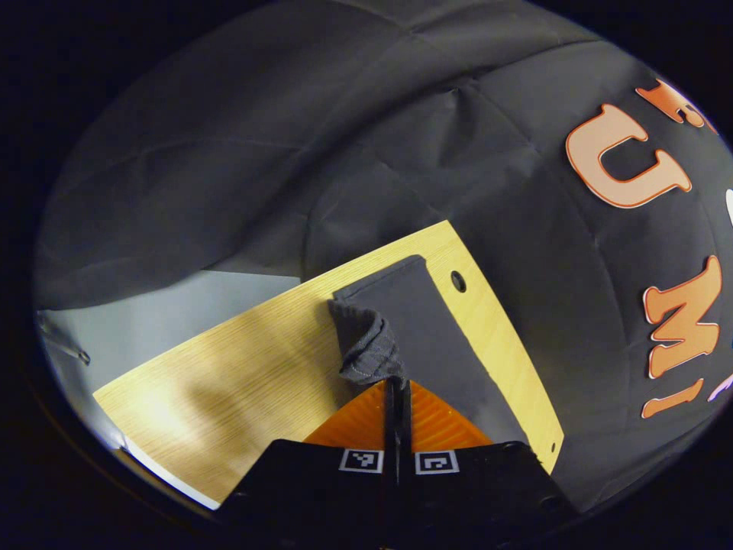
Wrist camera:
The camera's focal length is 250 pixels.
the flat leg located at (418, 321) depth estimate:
40 centimeters
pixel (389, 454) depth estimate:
6 centimeters
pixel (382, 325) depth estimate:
23 centimeters
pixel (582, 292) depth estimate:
46 centimeters
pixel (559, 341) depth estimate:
54 centimeters
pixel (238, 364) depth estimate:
21 centimeters
